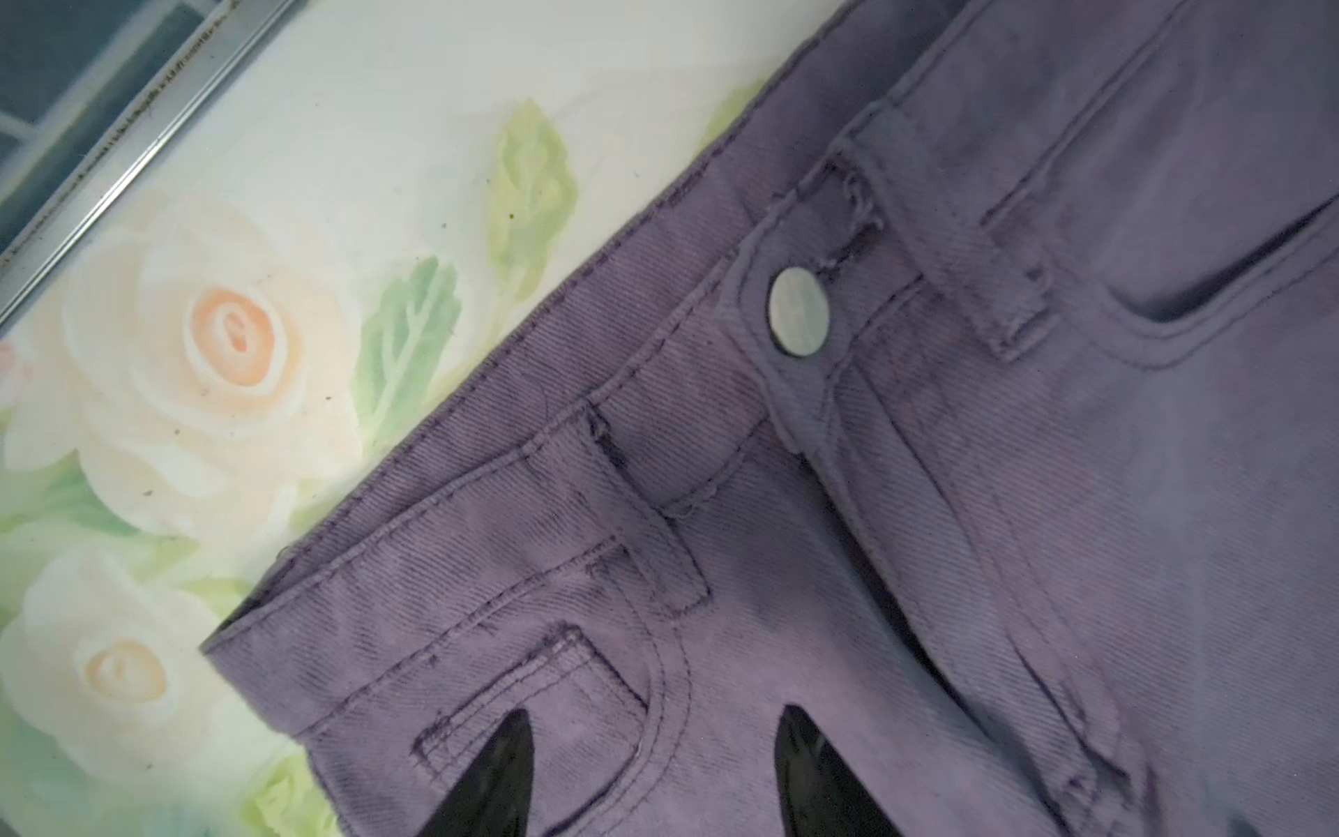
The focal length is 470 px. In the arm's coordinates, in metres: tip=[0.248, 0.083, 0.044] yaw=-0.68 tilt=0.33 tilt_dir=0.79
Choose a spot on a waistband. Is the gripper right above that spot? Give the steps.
Waistband: pixel (913, 114)
Spot straight below the gripper: (646, 638)
Offset right in the picture: about 0.056 m
Offset up in the picture: about 0.115 m
Picture right, in the arm's axes = (cos(yaw), sin(yaw)) = (cos(-0.68), sin(-0.68)) = (0.778, -0.629)
Picture up, in the arm's axes = (-sin(yaw), cos(yaw)) = (0.629, 0.778)
Move = offset right * picture right + offset up * picture up = 0.056 * (0.778, -0.629) + 0.115 * (0.629, 0.778) = (0.116, 0.054) m
Goal = tip + move = (0.248, 0.083) + (0.116, 0.054) = (0.364, 0.137) m
Distance to move = sqrt(0.116^2 + 0.054^2) = 0.128 m
Lined up (within 0.02 m)? 0.128 >= 0.02, so no
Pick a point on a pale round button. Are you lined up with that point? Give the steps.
Pale round button: pixel (797, 303)
Spot straight below the gripper: (646, 638)
Offset right in the picture: about 0.033 m
Offset up in the picture: about 0.078 m
Picture right, in the arm's axes = (cos(yaw), sin(yaw)) = (cos(-0.68), sin(-0.68)) = (0.778, -0.629)
Picture up, in the arm's axes = (-sin(yaw), cos(yaw)) = (0.629, 0.778)
Move = offset right * picture right + offset up * picture up = 0.033 * (0.778, -0.629) + 0.078 * (0.629, 0.778) = (0.075, 0.040) m
Goal = tip + move = (0.248, 0.083) + (0.075, 0.040) = (0.323, 0.123) m
Distance to move = sqrt(0.075^2 + 0.040^2) = 0.085 m
Lined up (within 0.02 m)? 0.085 >= 0.02, so no
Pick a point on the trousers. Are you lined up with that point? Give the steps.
Trousers: pixel (983, 533)
Spot straight below the gripper: (646, 638)
Offset right in the picture: about 0.081 m
Offset up in the picture: about 0.029 m
Picture right, in the arm's axes = (cos(yaw), sin(yaw)) = (cos(-0.68), sin(-0.68)) = (0.778, -0.629)
Picture up, in the arm's axes = (-sin(yaw), cos(yaw)) = (0.629, 0.778)
Move = offset right * picture right + offset up * picture up = 0.081 * (0.778, -0.629) + 0.029 * (0.629, 0.778) = (0.081, -0.028) m
Goal = tip + move = (0.248, 0.083) + (0.081, -0.028) = (0.329, 0.055) m
Distance to move = sqrt(0.081^2 + (-0.028)^2) = 0.086 m
Lined up (within 0.02 m)? 0.086 >= 0.02, so no
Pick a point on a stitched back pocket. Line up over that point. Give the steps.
Stitched back pocket: pixel (588, 716)
Spot straight below the gripper: (646, 638)
Offset right in the picture: about -0.016 m
Offset up in the picture: about -0.025 m
Picture right, in the arm's axes = (cos(yaw), sin(yaw)) = (cos(-0.68), sin(-0.68)) = (0.778, -0.629)
Picture up, in the arm's axes = (-sin(yaw), cos(yaw)) = (0.629, 0.778)
Move = offset right * picture right + offset up * picture up = -0.016 * (0.778, -0.629) + (-0.025) * (0.629, 0.778) = (-0.028, -0.009) m
Goal = tip + move = (0.248, 0.083) + (-0.028, -0.009) = (0.220, 0.074) m
Distance to move = sqrt((-0.028)^2 + (-0.009)^2) = 0.029 m
Lined up before moving (within 0.02 m)? 0.029 >= 0.02, so no
